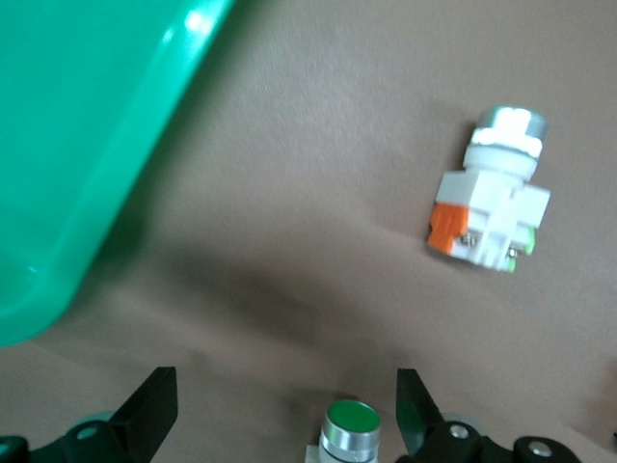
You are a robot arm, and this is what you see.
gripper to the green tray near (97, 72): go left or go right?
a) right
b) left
b)

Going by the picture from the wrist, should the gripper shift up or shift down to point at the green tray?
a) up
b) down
a)

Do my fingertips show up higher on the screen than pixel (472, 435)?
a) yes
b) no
a)

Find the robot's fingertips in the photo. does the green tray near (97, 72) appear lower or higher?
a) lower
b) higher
b)

